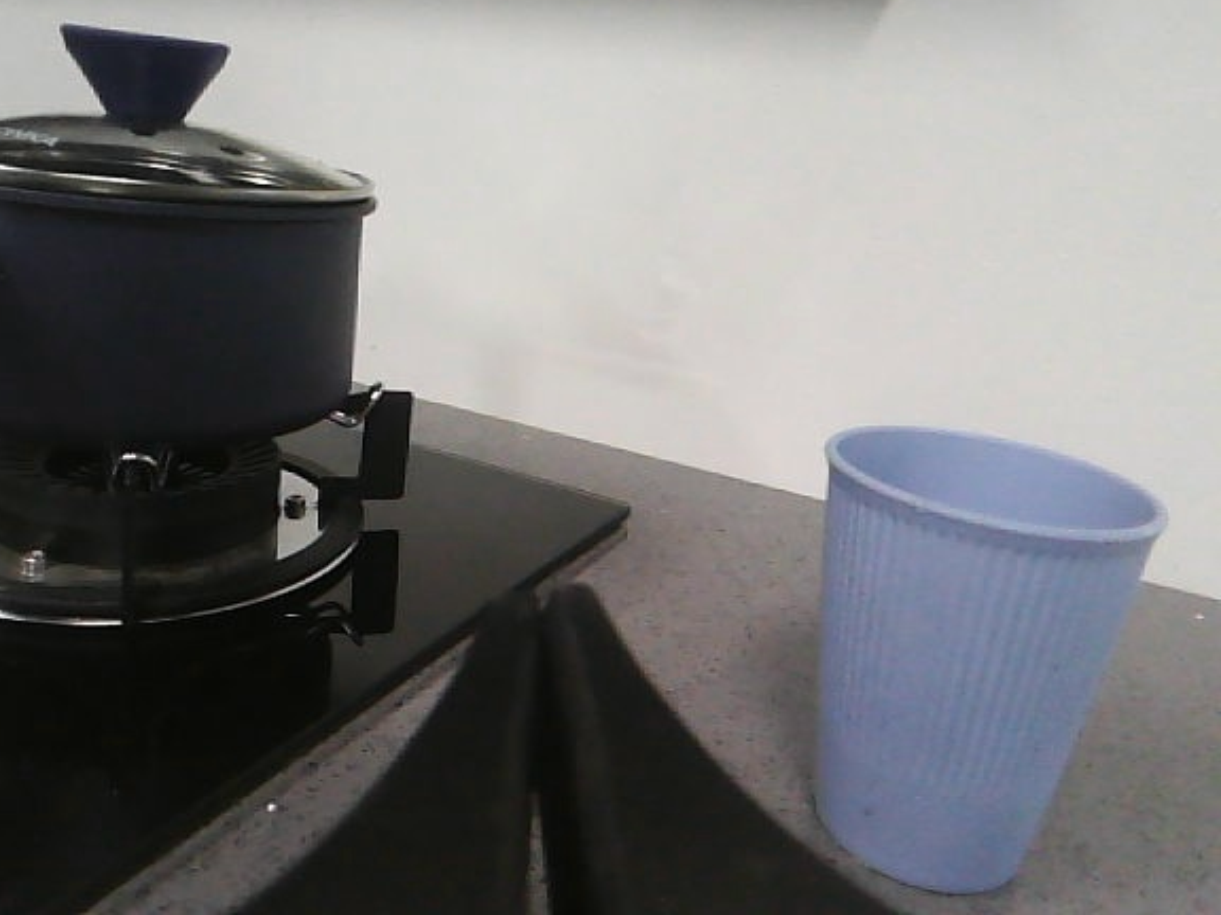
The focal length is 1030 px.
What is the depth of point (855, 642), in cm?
26.7
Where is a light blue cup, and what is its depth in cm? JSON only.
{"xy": [982, 555], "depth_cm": 23.7}
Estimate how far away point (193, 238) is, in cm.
33.0
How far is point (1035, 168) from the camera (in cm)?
50.6
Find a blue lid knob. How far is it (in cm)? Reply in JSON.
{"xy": [149, 79], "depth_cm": 37.6}
